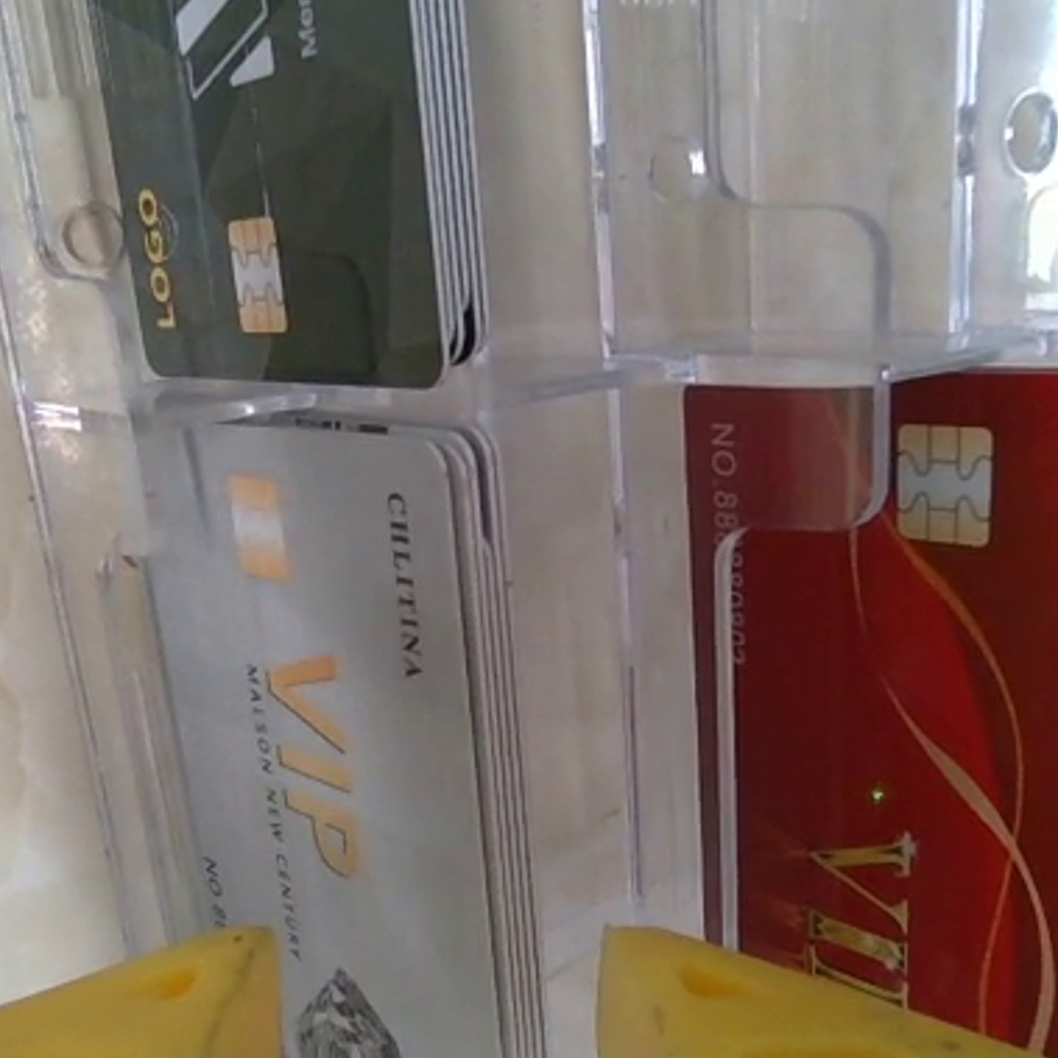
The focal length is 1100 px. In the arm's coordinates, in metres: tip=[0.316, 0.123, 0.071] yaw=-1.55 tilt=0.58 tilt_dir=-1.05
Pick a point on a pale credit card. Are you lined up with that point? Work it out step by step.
Pale credit card: pixel (339, 724)
Spot straight below the gripper: (287, 836)
Gap right in the picture ≈ 0.002 m
Gap up in the picture ≈ 0.015 m
Picture right, in the arm's axes = (cos(yaw), sin(yaw)) = (cos(-1.55), sin(-1.55)) = (0.021, -1.000)
Picture up, in the arm's axes = (-sin(yaw), cos(yaw)) = (1.000, 0.021)
Move = gap right · picture right + gap up · picture up = 0.002 · (0.021, -1.000) + 0.015 · (1.000, 0.021) = (0.015, -0.002) m
Target = tip + move = (0.316, 0.123) + (0.015, -0.002) = (0.331, 0.121) m
Length of the move = √(0.015² + (-0.002)²) = 0.015 m
Lined up (within 0.02 m)? 0.015 < 0.02, so yes
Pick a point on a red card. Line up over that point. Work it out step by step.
Red card: pixel (1051, 724)
Spot straight below the gripper: (287, 836)
Gap right in the picture ≈ 0.051 m
Gap up in the picture ≈ 0.020 m
Picture right, in the arm's axes = (cos(yaw), sin(yaw)) = (cos(-1.55), sin(-1.55)) = (0.021, -1.000)
Picture up, in the arm's axes = (-sin(yaw), cos(yaw)) = (1.000, 0.021)
Move = gap right · picture right + gap up · picture up = 0.051 · (0.021, -1.000) + 0.020 · (1.000, 0.021) = (0.021, -0.051) m
Target = tip + move = (0.316, 0.123) + (0.021, -0.051) = (0.337, 0.072) m
Length of the move = √(0.021² + (-0.051)²) = 0.055 m
Lined up to begin with (within 0.02 m)? 0.055 ≥ 0.02, so no
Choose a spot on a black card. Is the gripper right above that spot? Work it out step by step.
Black card: pixel (283, 140)
Spot straight below the gripper: (287, 836)
Gap right in the picture ≈ -0.003 m
Gap up in the picture ≈ 0.072 m
Picture right, in the arm's axes = (cos(yaw), sin(yaw)) = (cos(-1.55), sin(-1.55)) = (0.021, -1.000)
Picture up, in the arm's axes = (-sin(yaw), cos(yaw)) = (1.000, 0.021)
Move = gap right · picture right + gap up · picture up = -0.003 · (0.021, -1.000) + 0.072 · (1.000, 0.021) = (0.072, 0.005) m
Target = tip + move = (0.316, 0.123) + (0.072, 0.005) = (0.388, 0.128) m
Length of the move = √(0.072² + 0.005²) = 0.072 m
Lined up (within 0.02 m)? 0.072 ≥ 0.02, so no
